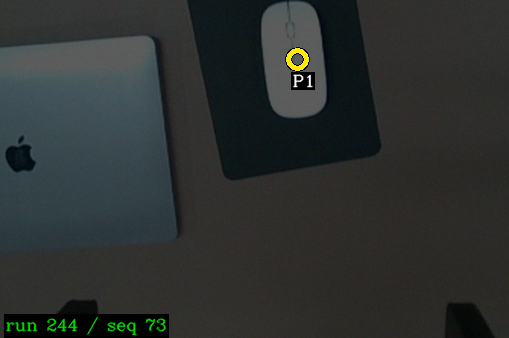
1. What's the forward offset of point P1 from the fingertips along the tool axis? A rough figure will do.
41 cm forward.
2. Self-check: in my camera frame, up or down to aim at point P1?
In the picture, up.
